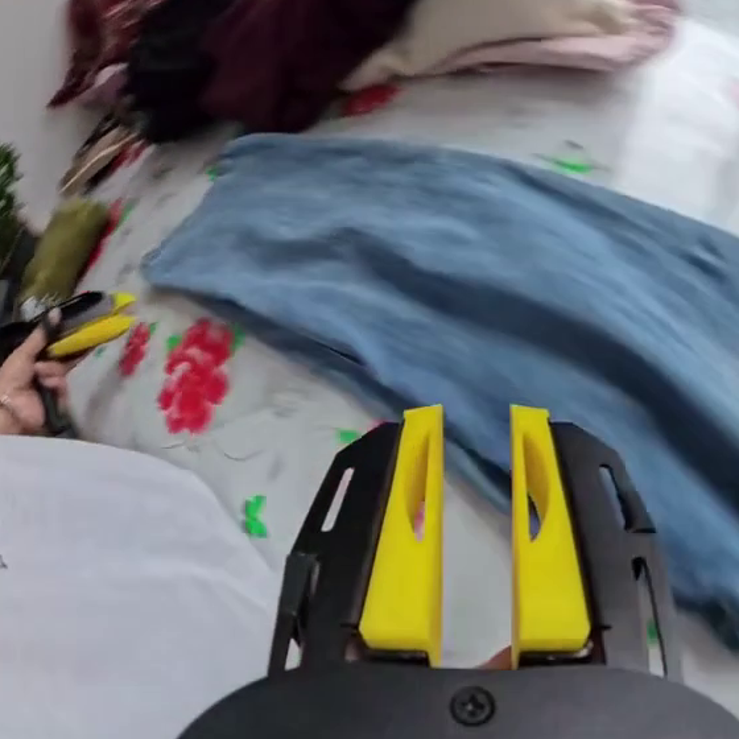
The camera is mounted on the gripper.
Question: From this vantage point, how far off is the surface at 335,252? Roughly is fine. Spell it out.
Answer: Three hundred seventy-six millimetres.

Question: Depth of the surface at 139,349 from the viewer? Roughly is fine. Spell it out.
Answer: Five hundred thirty millimetres.

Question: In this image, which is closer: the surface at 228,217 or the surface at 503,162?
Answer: The surface at 503,162.

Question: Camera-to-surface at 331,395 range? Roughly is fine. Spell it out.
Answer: Three hundred thirty-four millimetres.

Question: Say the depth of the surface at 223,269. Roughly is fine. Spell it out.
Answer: Four hundred seventy-six millimetres.

